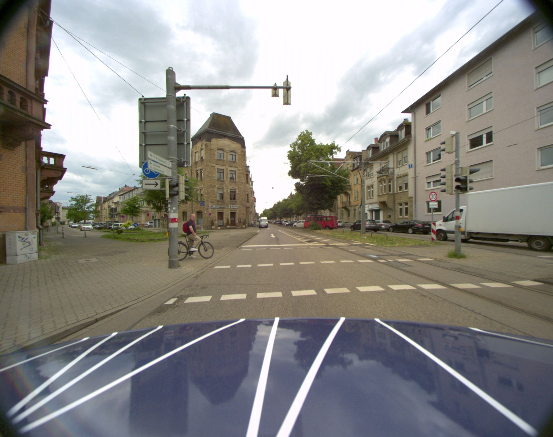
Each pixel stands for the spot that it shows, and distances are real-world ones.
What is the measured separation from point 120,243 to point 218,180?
22457 millimetres

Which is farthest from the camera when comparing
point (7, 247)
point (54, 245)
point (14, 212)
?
point (54, 245)

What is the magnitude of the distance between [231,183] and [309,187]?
1552cm

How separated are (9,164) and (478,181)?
29.3m

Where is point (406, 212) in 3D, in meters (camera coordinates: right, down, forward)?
(17.50, -1.12, 26.46)

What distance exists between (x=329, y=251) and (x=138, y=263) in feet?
27.6

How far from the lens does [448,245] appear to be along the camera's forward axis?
11966 mm

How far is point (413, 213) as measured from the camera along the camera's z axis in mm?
24780

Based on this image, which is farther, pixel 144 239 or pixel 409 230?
pixel 409 230

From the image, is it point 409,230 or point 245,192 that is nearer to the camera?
point 409,230

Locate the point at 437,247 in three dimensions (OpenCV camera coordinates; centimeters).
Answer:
(873, 145, 1059)

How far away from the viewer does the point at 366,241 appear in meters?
13.9

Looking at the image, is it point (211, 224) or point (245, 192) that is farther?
point (245, 192)

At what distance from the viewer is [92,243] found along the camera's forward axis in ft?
45.5

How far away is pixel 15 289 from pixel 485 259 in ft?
47.0

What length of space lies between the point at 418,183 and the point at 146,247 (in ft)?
94.1

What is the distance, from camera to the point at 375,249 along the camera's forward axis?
10.4 meters

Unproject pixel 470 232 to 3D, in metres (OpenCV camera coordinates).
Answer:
(11.02, 0.65, 11.08)

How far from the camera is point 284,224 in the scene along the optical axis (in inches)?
2194

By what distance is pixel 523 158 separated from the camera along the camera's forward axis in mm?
14461

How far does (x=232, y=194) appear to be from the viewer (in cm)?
3582

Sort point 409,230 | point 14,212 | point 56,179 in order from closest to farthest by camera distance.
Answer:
point 14,212 < point 56,179 < point 409,230

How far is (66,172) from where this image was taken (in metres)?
12.0
